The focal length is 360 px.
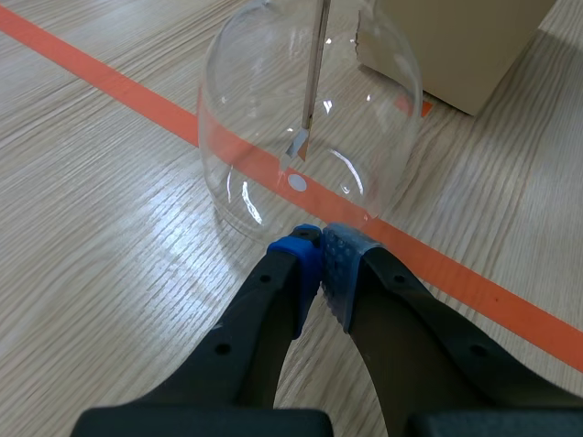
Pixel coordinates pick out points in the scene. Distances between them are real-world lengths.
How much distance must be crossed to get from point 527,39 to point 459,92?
1.89 inches

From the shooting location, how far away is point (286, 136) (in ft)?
0.805

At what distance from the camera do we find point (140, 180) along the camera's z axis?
0.639ft

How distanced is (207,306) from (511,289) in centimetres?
14.9

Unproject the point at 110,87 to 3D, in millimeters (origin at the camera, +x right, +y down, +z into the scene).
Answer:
(-118, -85, 235)

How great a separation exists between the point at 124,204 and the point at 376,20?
0.660ft

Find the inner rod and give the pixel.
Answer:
(315, 73)

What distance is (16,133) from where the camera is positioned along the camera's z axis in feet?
0.675

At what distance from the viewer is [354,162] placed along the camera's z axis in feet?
0.722

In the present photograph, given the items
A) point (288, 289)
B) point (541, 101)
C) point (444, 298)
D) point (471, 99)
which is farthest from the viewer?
point (541, 101)

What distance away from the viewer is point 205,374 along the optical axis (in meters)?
0.072

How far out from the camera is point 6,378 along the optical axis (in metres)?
0.136

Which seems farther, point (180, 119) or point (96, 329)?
point (180, 119)

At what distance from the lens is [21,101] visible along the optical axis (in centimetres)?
22.1

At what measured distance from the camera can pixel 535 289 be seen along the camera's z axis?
178 mm

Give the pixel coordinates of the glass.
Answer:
(309, 119)

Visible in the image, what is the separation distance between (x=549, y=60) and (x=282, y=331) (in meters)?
0.342

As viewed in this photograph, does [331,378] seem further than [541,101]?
No

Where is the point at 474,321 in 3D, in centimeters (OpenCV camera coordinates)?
(8.5, 4.8, 16.5)
